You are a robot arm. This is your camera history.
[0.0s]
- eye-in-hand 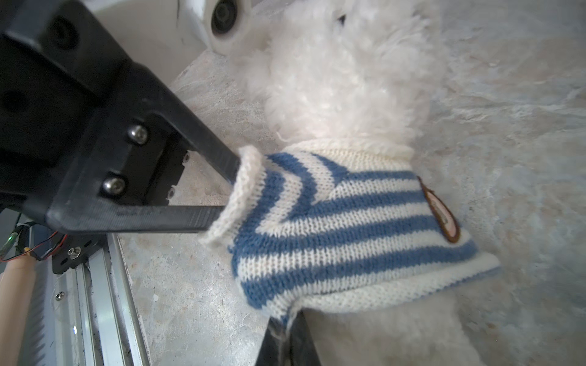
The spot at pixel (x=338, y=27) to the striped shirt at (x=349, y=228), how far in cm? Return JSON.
{"result_cm": 9.3}
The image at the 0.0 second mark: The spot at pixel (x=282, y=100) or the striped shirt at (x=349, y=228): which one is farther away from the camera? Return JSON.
{"result": "spot at pixel (x=282, y=100)"}
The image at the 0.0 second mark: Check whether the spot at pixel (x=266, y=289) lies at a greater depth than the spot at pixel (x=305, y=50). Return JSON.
{"result": false}
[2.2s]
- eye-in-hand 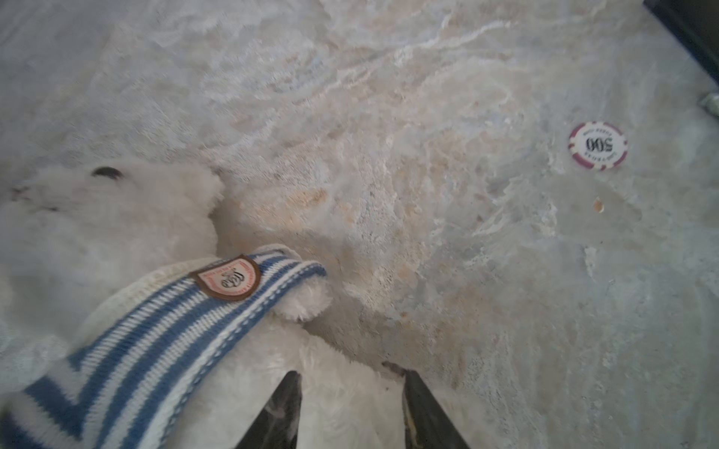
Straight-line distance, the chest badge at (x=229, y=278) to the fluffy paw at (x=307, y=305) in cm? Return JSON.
{"result_cm": 4.7}
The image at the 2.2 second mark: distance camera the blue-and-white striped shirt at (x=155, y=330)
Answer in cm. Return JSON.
{"result_cm": 12.3}
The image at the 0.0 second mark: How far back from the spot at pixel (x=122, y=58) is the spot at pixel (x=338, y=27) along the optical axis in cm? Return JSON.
{"result_cm": 2.3}
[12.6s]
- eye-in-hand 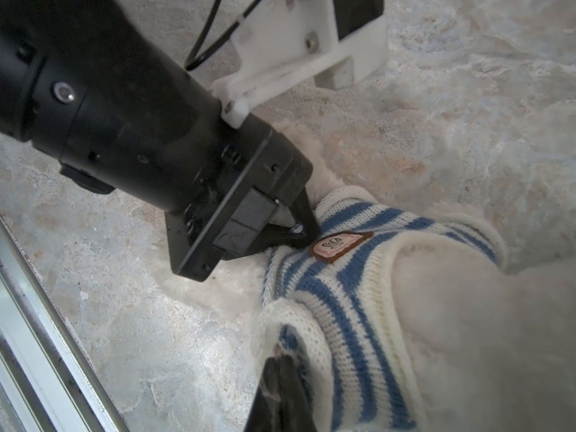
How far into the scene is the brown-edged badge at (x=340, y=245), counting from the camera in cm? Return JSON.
{"result_cm": 14.1}
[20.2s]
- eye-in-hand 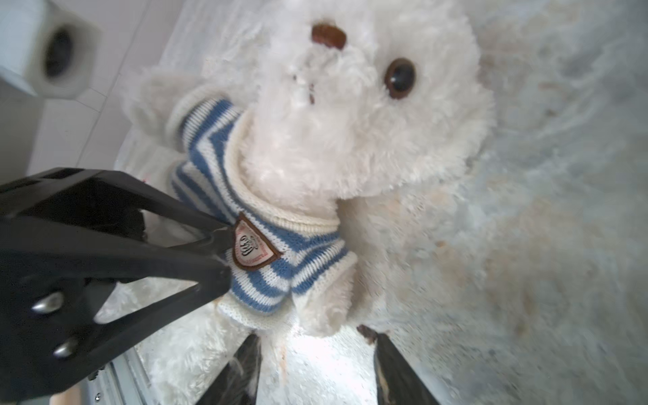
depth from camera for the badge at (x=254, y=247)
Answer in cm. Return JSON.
{"result_cm": 13.9}
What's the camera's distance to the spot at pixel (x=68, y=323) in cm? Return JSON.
{"result_cm": 8.8}
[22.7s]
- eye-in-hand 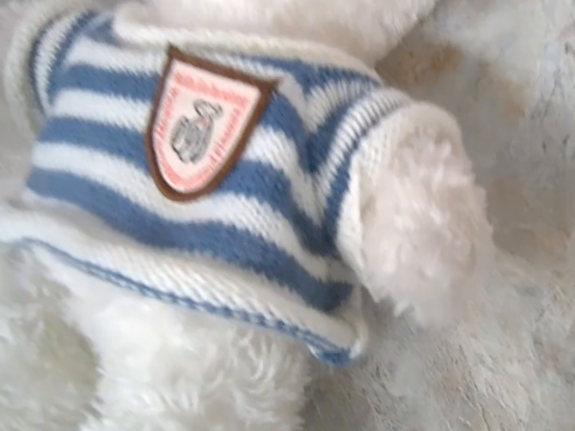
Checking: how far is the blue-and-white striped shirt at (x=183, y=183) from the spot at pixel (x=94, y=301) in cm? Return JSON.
{"result_cm": 3.9}
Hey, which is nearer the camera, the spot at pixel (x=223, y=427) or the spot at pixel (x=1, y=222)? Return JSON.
{"result": "spot at pixel (x=223, y=427)"}
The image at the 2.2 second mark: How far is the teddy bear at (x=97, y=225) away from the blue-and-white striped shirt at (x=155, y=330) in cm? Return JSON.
{"result_cm": 6.8}
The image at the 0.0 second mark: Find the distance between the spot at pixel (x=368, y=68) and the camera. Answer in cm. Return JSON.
{"result_cm": 10.1}
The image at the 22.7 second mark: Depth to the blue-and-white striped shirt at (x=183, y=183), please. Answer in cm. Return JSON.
{"result_cm": 15.3}
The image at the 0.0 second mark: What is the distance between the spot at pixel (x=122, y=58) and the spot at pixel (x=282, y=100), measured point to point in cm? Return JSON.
{"result_cm": 7.2}
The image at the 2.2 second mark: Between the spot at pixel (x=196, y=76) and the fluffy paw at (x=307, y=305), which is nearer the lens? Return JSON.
{"result": "fluffy paw at (x=307, y=305)"}
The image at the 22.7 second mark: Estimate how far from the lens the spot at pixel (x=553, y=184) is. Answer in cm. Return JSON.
{"result_cm": 19.3}
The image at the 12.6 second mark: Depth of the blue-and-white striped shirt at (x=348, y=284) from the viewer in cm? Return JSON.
{"result_cm": 11.5}
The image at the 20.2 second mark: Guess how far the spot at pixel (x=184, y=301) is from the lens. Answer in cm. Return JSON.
{"result_cm": 10.7}
